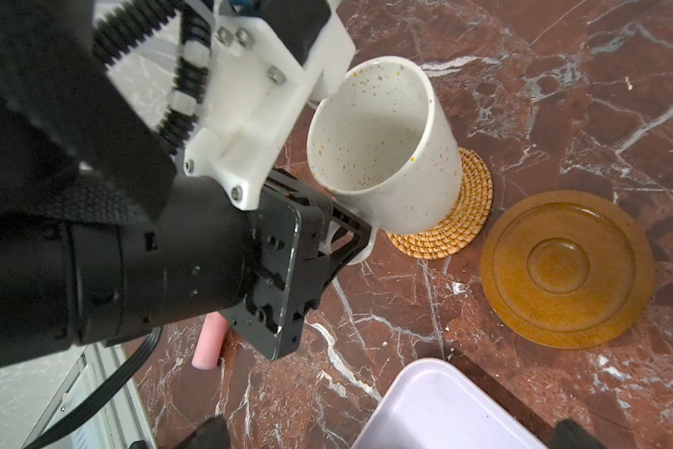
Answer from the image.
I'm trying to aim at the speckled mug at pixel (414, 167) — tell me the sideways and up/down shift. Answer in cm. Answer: right by 1.9 centimetres, up by 4.2 centimetres
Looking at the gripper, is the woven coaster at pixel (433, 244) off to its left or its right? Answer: right
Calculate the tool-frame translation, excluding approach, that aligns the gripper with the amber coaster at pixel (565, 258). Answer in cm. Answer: right by 13.5 centimetres, down by 2.7 centimetres
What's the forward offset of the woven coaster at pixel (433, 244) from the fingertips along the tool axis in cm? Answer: 19.8 centimetres
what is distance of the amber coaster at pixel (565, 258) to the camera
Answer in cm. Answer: 23.8 centimetres
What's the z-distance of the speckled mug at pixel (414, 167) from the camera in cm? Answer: 18.2 centimetres
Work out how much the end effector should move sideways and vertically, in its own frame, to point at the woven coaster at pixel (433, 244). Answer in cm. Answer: right by 4.7 centimetres, down by 4.1 centimetres
